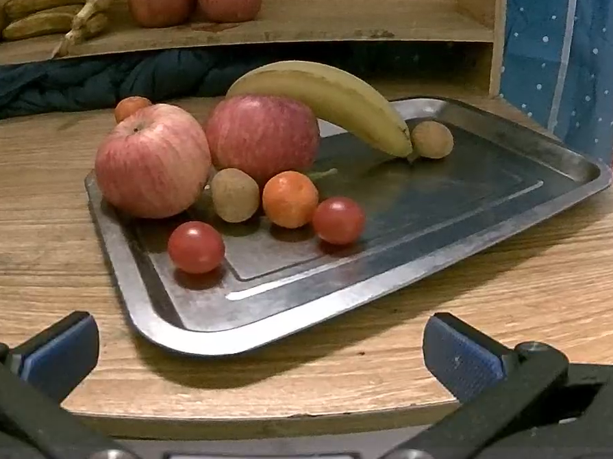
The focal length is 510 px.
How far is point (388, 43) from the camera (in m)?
0.520
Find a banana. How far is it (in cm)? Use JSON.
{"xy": [341, 97], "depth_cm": 31.3}
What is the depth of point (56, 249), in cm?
25.8
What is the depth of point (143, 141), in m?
0.254
